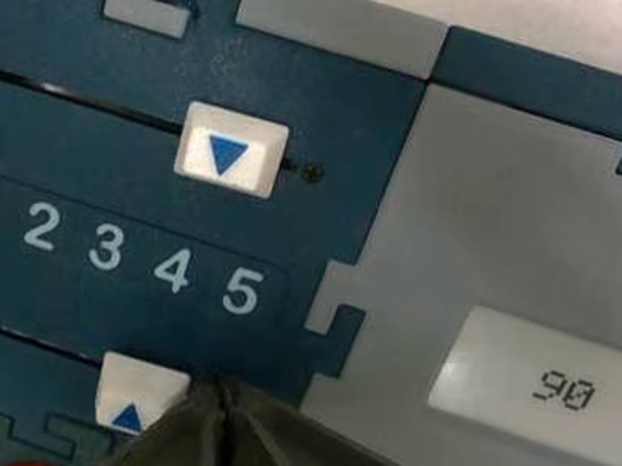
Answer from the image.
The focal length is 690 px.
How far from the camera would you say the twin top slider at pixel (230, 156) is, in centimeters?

~12.1 cm

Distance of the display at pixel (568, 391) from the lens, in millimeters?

~150 mm

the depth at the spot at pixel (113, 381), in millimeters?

~136 mm

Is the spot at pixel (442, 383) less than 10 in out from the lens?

yes

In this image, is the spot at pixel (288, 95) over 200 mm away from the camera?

no

